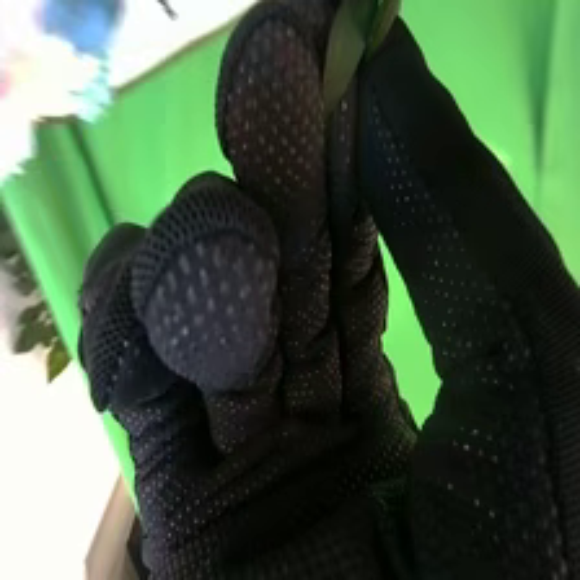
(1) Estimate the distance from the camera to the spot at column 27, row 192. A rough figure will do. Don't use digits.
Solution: eighty-six centimetres
